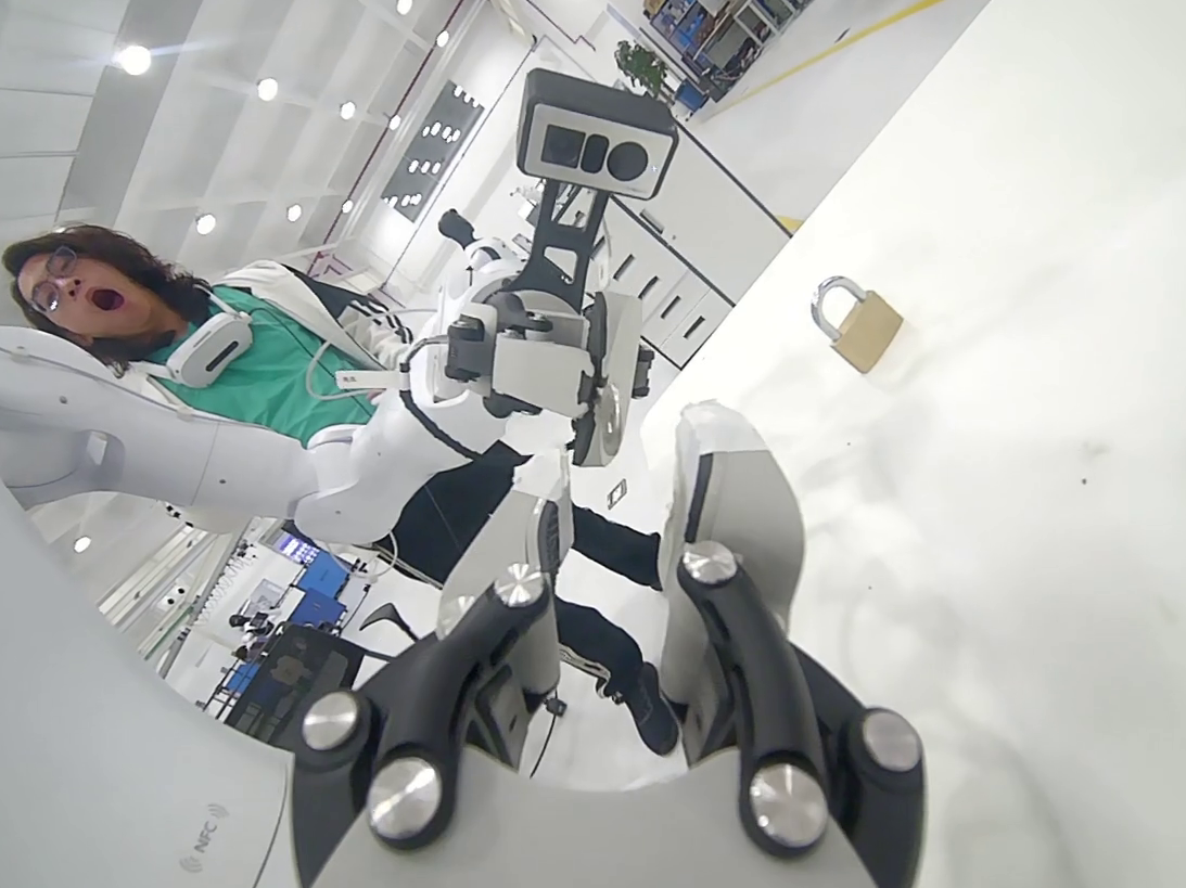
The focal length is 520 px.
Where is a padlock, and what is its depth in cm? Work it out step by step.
Location: (869, 327)
Opposite edges: (832, 343), (875, 292)
Span in the image = sqrt((875 - 832)**2 + (343 - 292)**2) = 67 px
Real span ~ 4.4 cm
Distance = focal length * real span / span in the image = 520 * 4.4 / 67 = 34.1 cm
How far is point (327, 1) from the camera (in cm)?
413.5
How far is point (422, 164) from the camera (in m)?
5.939
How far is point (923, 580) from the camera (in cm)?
23.6
